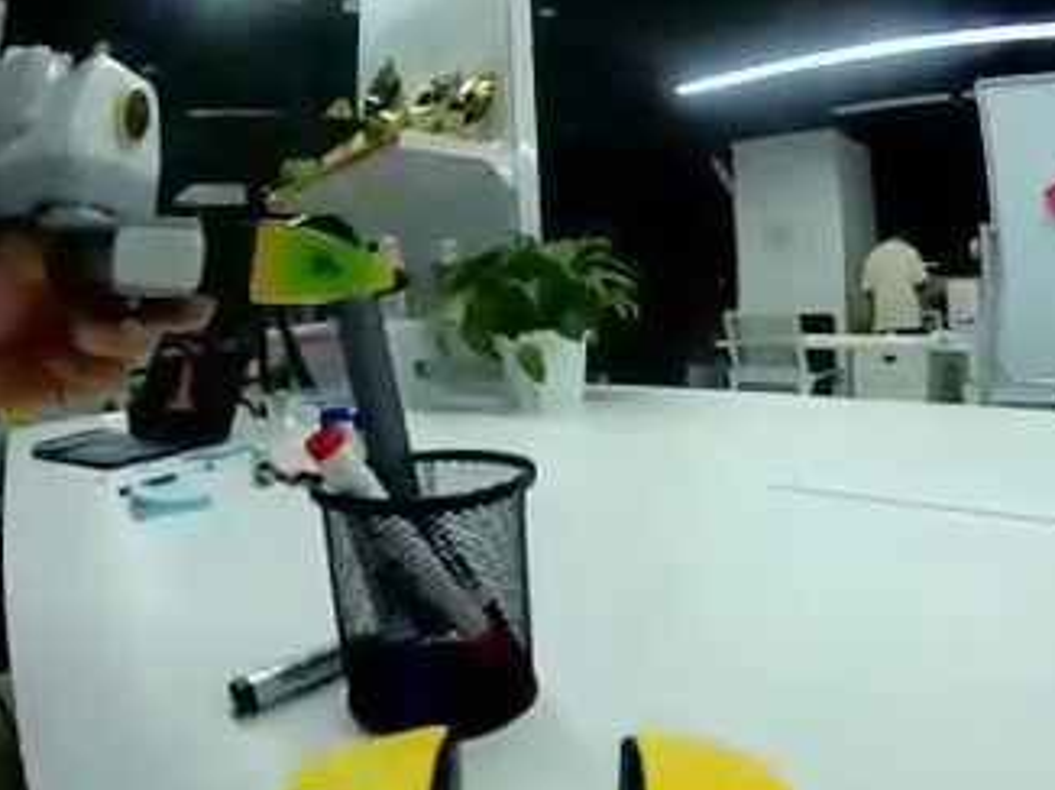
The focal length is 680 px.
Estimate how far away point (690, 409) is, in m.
1.110
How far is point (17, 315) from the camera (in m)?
0.212
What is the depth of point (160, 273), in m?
0.197
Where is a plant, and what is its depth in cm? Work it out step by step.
Location: (512, 293)
Opposite edges: (467, 341), (609, 245)
Apparent size = √((609 − 467)² + (341 − 245)²) = 171 px
Actual size ≈ 30.0 cm
Depth = focal length × actual size ÷ apparent size = 680 × 30.0 ÷ 171 = 119.3 cm
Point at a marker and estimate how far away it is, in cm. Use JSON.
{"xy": [302, 675], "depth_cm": 27.0}
